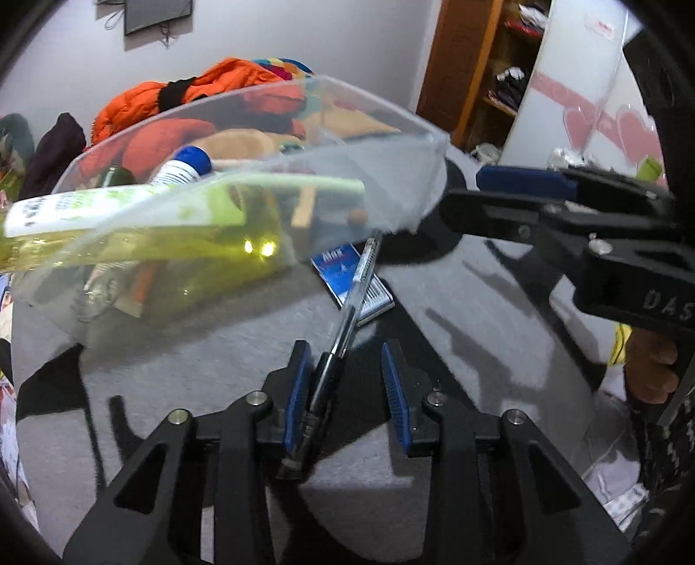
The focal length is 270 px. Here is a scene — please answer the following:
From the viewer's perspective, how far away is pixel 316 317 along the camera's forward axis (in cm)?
14.3

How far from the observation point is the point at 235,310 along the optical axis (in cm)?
13.8

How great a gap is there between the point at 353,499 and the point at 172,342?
12.2cm

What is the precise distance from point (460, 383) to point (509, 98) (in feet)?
5.307

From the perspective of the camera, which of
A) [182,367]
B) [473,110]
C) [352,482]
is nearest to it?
[352,482]

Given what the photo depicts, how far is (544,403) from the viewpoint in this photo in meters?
0.121

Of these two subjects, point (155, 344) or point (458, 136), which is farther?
point (458, 136)

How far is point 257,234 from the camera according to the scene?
0.125 m

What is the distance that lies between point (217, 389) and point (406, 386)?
91 mm

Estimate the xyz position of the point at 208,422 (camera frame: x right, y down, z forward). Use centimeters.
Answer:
(-4.3, 4.3, 6.5)

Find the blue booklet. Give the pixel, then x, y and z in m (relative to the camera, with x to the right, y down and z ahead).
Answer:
(348, 278), at (0.000, -0.001, 0.150)

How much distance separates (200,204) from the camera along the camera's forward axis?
0.094m

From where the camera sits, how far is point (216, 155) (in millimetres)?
207

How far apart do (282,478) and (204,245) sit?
0.113m

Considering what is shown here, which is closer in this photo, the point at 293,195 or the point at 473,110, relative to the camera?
the point at 293,195

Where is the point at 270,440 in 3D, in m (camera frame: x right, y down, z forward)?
(-0.021, 0.044, 0.062)

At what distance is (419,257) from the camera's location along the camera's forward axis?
176mm

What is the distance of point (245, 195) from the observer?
4.06 inches
